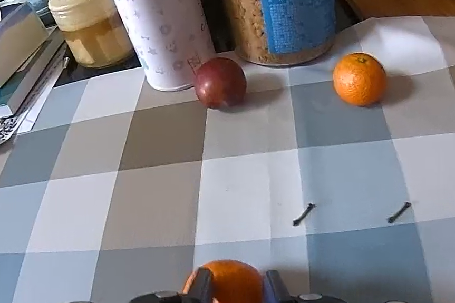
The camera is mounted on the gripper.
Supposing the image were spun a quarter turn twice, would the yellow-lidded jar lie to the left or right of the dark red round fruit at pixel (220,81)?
Right
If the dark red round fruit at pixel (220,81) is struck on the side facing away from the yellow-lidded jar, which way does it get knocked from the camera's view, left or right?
Left
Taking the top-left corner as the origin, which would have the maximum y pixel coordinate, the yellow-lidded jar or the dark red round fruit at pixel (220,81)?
The dark red round fruit
